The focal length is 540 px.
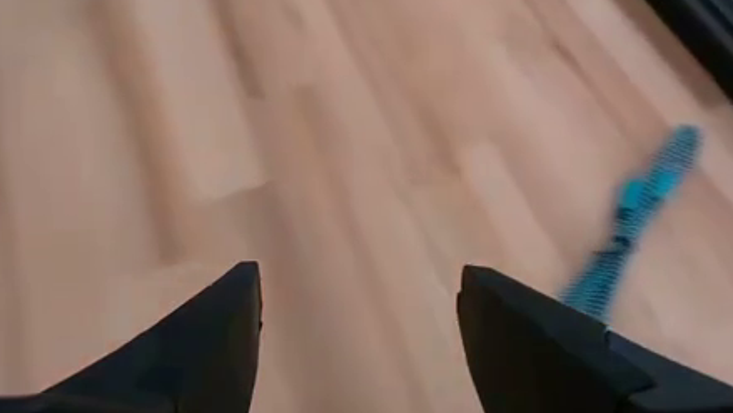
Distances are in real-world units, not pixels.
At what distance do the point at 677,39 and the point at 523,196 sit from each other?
151mm

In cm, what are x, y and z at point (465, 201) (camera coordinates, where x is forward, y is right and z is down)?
(28.5, 5.0, -0.3)

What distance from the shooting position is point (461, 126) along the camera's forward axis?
304 mm

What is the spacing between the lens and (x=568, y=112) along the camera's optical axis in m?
0.312

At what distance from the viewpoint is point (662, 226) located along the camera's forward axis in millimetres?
287

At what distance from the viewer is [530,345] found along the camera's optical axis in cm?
8.2

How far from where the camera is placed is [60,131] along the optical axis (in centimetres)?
28.9

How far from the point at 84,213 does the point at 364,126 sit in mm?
156

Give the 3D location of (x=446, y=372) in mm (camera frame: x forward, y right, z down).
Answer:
(249, 35, 74)

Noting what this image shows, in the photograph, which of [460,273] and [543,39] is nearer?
[460,273]

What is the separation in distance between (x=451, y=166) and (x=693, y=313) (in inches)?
5.17

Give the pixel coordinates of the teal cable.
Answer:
(628, 234)

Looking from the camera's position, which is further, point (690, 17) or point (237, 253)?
point (690, 17)

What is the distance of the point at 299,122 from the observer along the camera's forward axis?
0.982 ft

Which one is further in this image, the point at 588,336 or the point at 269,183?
the point at 269,183

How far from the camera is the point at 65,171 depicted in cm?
27.9

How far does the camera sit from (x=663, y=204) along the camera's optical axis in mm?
292

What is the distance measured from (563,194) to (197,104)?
20.4cm
